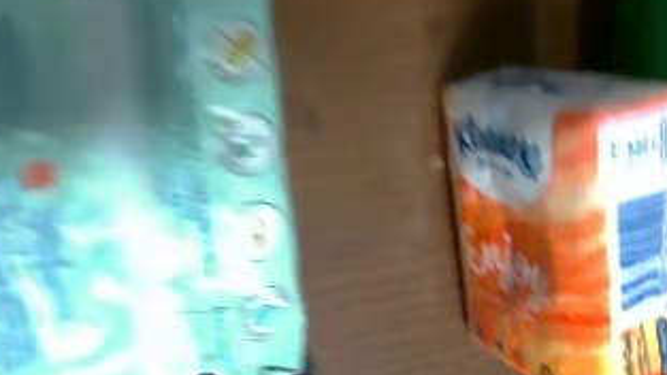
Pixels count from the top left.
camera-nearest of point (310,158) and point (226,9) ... point (226,9)
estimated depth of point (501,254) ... 6.8 inches
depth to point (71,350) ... 5.1 inches
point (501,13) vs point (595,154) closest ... point (595,154)
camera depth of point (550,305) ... 6.4 inches
